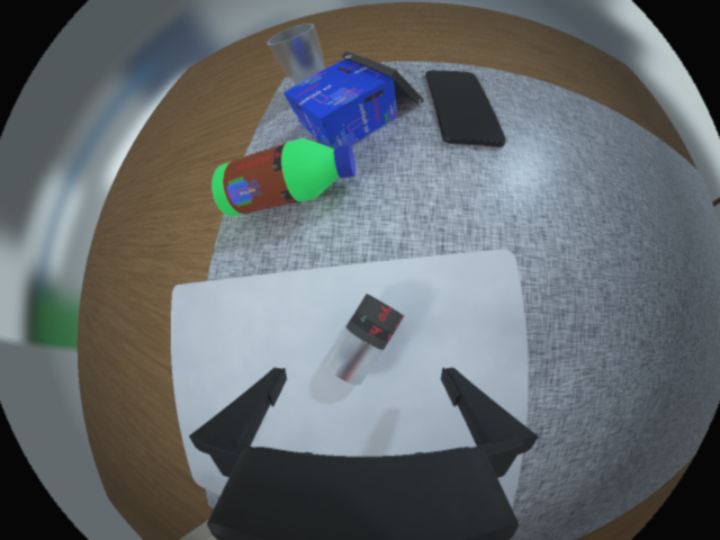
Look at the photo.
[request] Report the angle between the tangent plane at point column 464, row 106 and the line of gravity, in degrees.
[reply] 90°
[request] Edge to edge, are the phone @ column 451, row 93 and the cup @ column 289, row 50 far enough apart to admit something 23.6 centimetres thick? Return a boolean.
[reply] False
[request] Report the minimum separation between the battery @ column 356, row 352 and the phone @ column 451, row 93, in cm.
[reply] 17.9 centimetres
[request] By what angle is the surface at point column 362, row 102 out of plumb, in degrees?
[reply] 1°
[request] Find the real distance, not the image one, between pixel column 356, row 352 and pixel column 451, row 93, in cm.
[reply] 30.8 centimetres
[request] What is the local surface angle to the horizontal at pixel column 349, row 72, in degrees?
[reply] 0°
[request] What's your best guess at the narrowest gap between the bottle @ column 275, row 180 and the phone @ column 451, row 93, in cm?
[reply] 9.9 centimetres
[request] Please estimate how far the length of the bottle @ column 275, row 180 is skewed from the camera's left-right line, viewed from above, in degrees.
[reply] 3°
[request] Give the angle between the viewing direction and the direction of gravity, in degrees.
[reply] 17°
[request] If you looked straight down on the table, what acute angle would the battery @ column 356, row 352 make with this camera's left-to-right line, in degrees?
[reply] 58°
